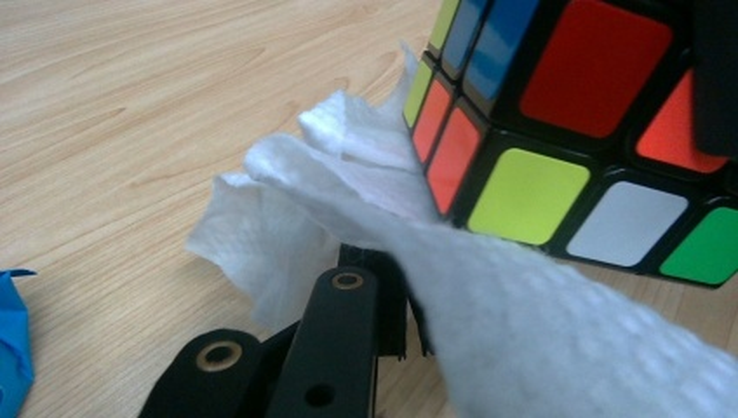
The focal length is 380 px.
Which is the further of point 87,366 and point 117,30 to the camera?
point 117,30

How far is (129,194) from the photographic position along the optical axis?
0.174 m

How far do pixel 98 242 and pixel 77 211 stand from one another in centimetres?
2.2

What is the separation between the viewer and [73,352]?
0.130 metres

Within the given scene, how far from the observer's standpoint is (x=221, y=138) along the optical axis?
20.2cm

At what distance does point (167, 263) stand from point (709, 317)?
0.748 feet

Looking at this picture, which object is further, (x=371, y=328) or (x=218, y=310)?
(x=218, y=310)

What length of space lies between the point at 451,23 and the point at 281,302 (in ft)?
0.371

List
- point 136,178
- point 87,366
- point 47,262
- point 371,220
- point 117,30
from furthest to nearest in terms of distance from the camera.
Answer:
point 117,30 > point 136,178 > point 47,262 > point 87,366 > point 371,220

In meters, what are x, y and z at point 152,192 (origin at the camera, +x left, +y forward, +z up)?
(0.101, 0.176, 0.008)

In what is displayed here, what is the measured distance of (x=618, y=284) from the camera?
165 millimetres

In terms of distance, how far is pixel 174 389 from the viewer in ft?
0.198

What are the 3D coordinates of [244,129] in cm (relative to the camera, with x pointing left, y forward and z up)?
(6.9, 20.8, 4.4)

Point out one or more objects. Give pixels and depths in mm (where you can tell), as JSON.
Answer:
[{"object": "crumpled white wipe", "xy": [364, 201]}, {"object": "cube", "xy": [564, 129], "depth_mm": 43}]

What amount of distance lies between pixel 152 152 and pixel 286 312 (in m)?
0.117

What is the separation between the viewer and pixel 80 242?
157 millimetres

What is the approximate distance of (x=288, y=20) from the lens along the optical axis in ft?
0.947

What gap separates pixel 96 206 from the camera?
169 millimetres
